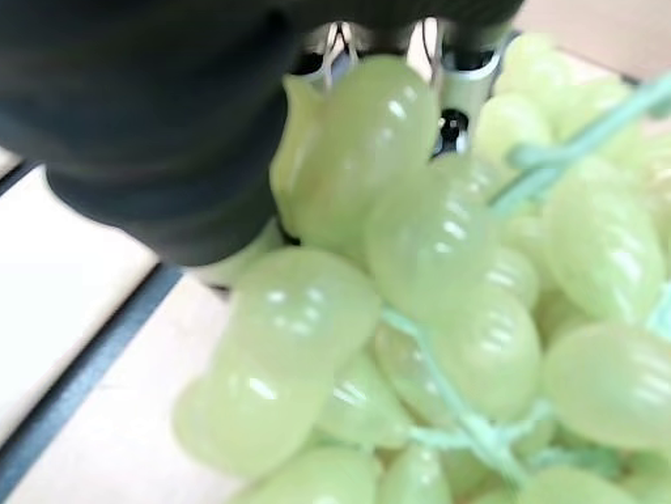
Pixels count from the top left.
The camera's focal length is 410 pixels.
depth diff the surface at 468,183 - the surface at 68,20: 0.057m
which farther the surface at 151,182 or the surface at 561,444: the surface at 561,444
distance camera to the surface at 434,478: 0.097m
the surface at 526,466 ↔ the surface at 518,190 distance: 0.067m
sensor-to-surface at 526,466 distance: 0.098m
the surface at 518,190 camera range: 0.111m
